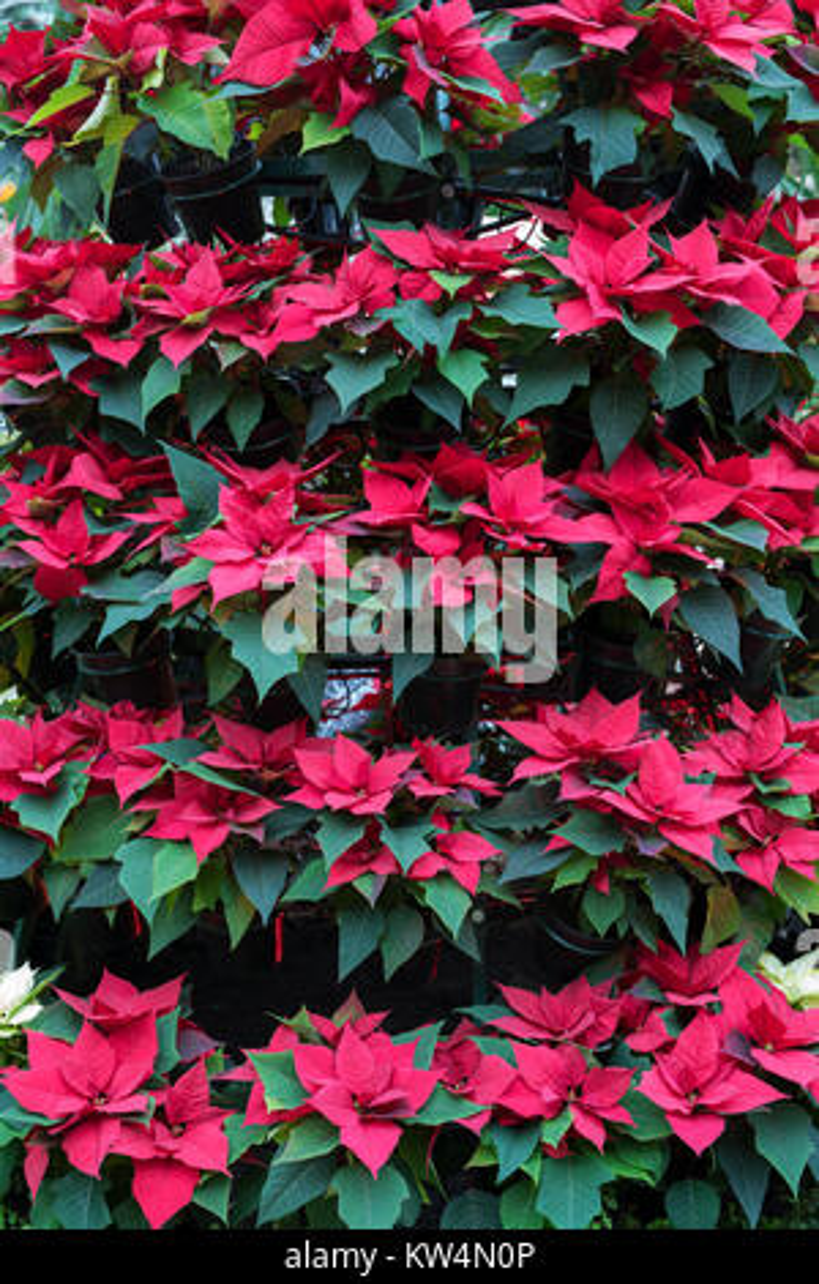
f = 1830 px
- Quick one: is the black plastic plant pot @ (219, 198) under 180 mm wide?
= Yes.
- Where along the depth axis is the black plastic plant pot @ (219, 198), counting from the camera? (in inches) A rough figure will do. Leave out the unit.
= 88
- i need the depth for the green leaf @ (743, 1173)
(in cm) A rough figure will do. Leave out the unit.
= 209
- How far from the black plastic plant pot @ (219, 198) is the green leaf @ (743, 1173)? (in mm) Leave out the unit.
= 1303
